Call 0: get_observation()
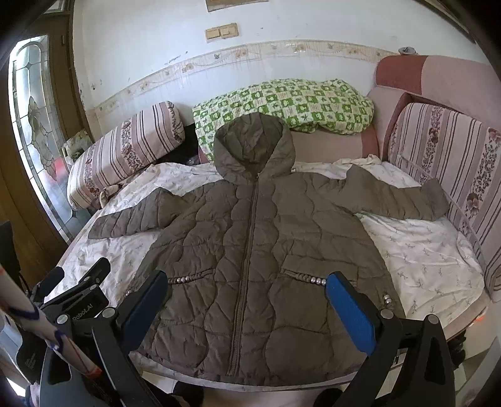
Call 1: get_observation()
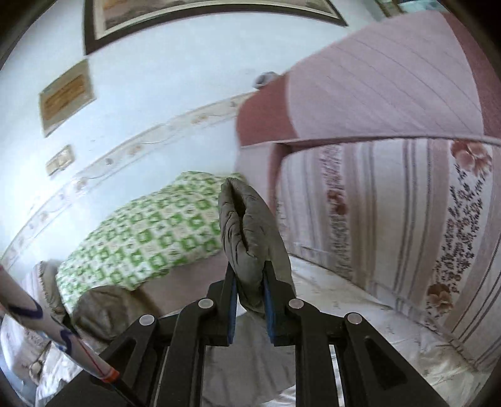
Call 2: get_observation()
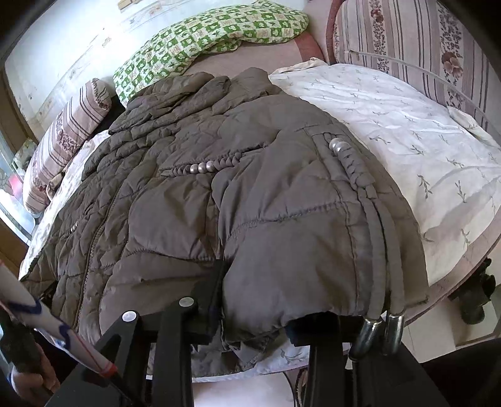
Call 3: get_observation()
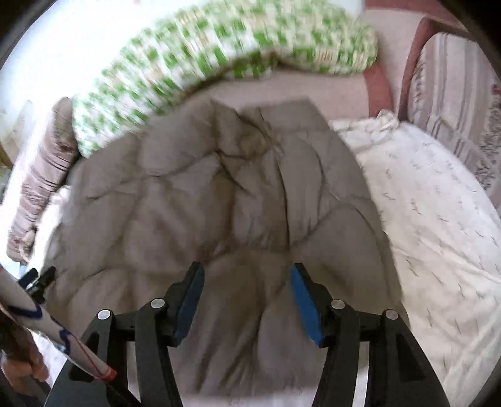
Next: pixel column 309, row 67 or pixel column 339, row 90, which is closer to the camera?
Pixel column 309, row 67
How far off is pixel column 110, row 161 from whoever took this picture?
188 mm
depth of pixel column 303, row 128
182 mm
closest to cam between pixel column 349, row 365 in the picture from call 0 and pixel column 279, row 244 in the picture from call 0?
Pixel column 349, row 365 in the picture from call 0
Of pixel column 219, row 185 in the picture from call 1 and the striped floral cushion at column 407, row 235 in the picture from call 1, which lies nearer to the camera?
The striped floral cushion at column 407, row 235 in the picture from call 1
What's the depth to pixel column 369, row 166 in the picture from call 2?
96 mm
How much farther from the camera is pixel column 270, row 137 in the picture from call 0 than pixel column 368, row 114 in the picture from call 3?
289 mm
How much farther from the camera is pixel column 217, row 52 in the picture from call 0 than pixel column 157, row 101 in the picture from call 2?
418 mm
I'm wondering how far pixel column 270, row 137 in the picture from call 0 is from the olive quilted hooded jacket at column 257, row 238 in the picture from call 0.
374 mm
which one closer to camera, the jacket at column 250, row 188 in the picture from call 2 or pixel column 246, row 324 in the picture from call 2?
Pixel column 246, row 324 in the picture from call 2
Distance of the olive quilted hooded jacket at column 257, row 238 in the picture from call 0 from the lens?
424 mm
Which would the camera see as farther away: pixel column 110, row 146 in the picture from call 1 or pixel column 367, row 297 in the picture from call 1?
Pixel column 110, row 146 in the picture from call 1
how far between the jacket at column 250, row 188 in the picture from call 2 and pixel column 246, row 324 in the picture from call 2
79 mm
